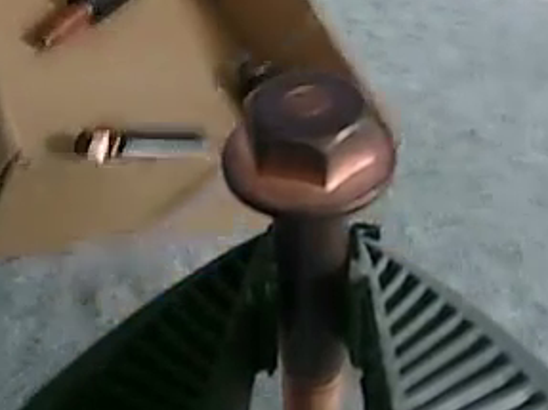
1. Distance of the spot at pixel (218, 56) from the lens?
39.7 centimetres
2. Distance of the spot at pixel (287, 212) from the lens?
10.1 centimetres
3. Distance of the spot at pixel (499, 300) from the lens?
36.9 centimetres
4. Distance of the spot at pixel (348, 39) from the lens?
45.9 centimetres
